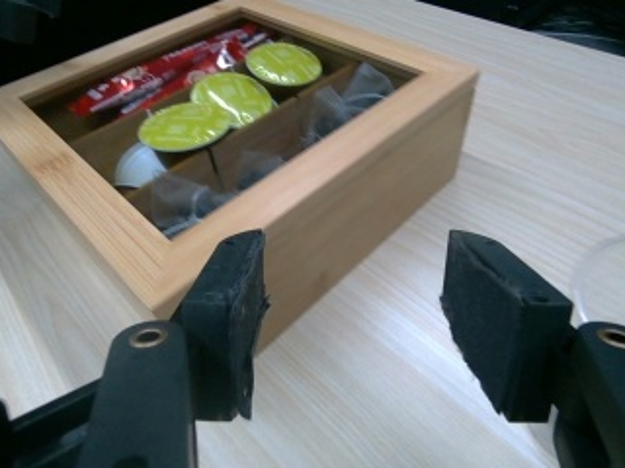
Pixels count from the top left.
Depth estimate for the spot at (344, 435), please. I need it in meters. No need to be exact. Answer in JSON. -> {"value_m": 0.20}
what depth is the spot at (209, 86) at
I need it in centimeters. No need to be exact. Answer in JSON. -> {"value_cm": 29}
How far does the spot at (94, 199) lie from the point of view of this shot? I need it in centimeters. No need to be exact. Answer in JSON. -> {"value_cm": 20}
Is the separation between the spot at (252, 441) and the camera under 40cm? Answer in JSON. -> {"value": true}
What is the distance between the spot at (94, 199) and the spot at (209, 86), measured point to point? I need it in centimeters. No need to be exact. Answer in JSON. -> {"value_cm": 13}
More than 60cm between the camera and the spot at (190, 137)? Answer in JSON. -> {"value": false}
